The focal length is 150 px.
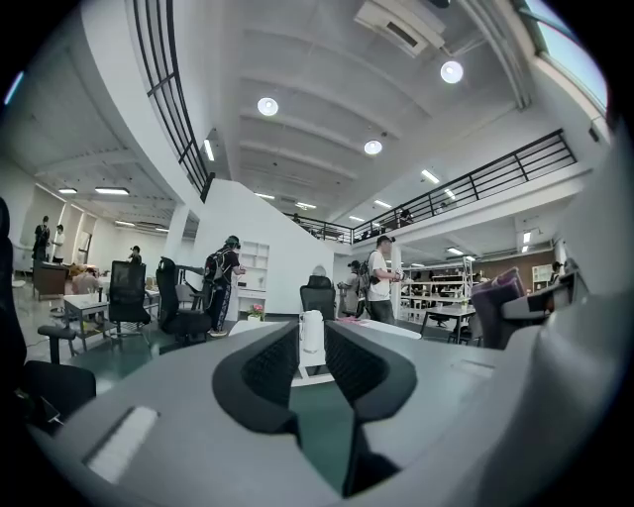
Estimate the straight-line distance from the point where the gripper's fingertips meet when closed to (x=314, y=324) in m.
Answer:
0.606

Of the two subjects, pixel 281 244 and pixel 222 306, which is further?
pixel 281 244

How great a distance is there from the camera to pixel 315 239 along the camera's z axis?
4.485 m

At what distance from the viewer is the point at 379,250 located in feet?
7.152

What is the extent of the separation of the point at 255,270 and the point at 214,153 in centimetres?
474.2

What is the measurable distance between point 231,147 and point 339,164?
14.316ft

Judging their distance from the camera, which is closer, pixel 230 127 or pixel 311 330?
pixel 311 330

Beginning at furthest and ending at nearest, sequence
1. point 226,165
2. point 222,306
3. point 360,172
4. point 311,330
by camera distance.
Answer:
point 360,172
point 226,165
point 222,306
point 311,330

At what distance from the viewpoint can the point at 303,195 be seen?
7.698 meters

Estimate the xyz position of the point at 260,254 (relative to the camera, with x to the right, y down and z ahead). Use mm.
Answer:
(-1367, 122, 3778)

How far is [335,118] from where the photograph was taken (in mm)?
3995

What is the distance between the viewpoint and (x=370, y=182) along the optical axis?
5.808 m

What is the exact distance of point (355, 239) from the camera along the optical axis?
6.808 meters

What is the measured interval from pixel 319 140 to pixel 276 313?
20.018ft

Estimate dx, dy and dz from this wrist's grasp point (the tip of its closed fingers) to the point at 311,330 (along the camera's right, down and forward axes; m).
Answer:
(-0.012, 0.315, 0.529)

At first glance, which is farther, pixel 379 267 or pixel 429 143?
pixel 429 143

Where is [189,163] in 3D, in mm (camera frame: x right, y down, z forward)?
(-2788, -1970, 2541)

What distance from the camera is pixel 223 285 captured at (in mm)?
2229

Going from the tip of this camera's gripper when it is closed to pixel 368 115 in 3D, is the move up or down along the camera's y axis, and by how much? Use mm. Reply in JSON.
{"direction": "up", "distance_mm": 4310}

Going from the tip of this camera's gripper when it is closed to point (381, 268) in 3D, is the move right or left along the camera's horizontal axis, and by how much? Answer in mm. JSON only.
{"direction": "right", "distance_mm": 962}

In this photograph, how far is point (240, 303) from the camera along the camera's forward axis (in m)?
3.375

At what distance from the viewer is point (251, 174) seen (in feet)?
20.917

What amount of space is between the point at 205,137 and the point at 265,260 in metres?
3.736

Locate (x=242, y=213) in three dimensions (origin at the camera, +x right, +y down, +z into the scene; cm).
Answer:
(-192.2, -101.3, 381.8)

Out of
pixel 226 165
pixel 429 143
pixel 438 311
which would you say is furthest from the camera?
pixel 226 165

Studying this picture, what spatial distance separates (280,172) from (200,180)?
3.745 metres

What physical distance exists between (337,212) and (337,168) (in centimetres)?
250.4
